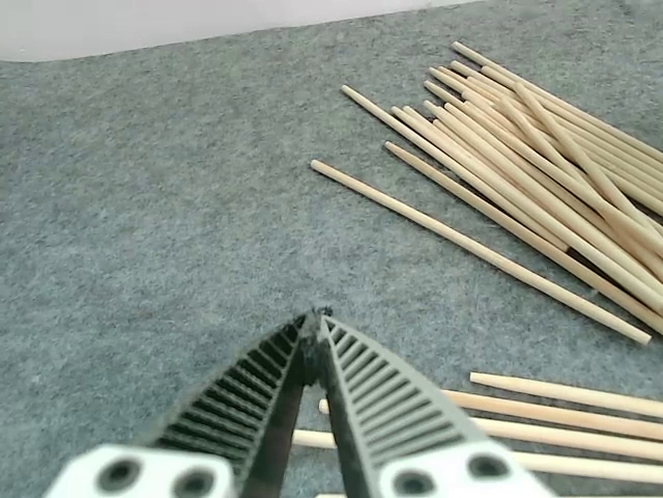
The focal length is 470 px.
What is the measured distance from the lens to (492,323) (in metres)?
0.21

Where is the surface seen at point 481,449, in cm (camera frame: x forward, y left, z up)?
(7.7, -2.4, -3.3)

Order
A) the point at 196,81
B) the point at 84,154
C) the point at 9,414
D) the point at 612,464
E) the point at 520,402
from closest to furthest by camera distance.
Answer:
1. the point at 612,464
2. the point at 520,402
3. the point at 9,414
4. the point at 84,154
5. the point at 196,81

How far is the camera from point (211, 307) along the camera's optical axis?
0.24m

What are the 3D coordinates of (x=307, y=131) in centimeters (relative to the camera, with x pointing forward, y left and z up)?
(31.9, 1.7, 8.0)

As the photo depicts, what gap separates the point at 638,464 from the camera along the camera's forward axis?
0.543 feet

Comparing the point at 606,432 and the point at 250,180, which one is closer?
the point at 606,432

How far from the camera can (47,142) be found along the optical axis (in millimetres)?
367

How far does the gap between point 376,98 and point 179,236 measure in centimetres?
16.6

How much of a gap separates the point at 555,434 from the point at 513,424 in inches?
0.57

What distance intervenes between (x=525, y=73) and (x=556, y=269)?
16.8cm

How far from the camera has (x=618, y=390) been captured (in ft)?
0.59

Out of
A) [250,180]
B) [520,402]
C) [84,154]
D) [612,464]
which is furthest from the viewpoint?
[84,154]

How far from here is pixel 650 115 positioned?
27.4 centimetres

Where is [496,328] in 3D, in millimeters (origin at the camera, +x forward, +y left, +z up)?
(205, -72, -35)

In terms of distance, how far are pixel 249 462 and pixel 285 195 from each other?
0.701ft

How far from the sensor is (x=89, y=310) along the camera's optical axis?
25.1cm

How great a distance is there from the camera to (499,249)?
231 mm

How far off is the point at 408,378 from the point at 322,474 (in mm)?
102

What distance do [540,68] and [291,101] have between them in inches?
6.86

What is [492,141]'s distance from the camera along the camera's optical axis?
27.4 centimetres

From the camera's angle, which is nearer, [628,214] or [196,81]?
[628,214]

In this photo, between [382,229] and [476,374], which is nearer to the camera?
[476,374]
